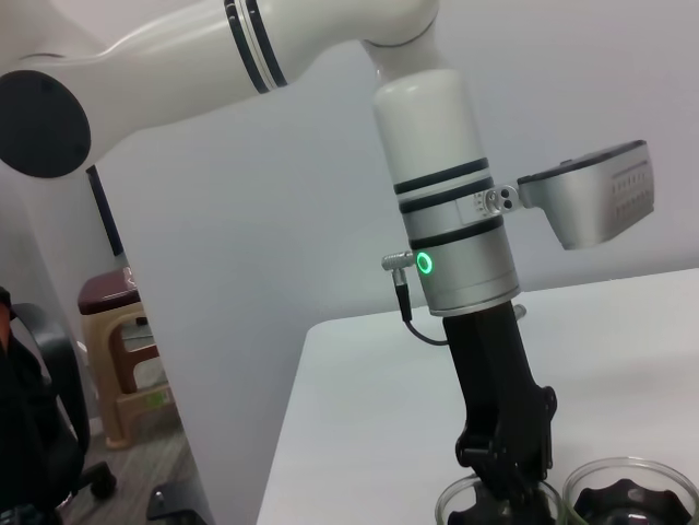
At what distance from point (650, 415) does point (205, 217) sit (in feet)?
1.701

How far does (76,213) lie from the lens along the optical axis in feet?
8.988

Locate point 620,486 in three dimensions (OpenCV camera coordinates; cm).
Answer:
(16.7, 13.9, 42.2)

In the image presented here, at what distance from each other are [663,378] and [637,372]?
0.074 ft

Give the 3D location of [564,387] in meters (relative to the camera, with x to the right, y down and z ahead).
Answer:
(0.182, 0.107, 0.584)

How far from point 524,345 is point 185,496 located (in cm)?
121.0

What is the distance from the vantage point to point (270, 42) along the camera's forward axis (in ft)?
1.184

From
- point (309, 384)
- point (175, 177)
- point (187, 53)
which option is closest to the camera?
point (187, 53)

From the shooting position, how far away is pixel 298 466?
0.552m

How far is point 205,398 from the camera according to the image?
2.930 feet

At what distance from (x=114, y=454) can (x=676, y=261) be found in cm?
181.3

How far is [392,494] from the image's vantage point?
497 millimetres

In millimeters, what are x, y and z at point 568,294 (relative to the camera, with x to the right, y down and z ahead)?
(240, 33, 753)

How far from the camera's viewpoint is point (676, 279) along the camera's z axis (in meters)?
0.739

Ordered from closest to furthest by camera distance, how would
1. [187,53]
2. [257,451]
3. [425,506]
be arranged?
1. [187,53]
2. [425,506]
3. [257,451]

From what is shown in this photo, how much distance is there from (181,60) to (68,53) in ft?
0.200

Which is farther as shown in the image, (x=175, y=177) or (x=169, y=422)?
(x=169, y=422)

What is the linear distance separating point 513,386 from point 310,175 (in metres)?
0.428

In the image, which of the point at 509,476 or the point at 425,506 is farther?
the point at 425,506

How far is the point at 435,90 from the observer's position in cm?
37.6

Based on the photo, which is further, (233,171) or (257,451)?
(257,451)

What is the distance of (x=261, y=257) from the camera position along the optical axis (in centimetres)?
80.6

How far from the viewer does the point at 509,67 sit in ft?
2.307
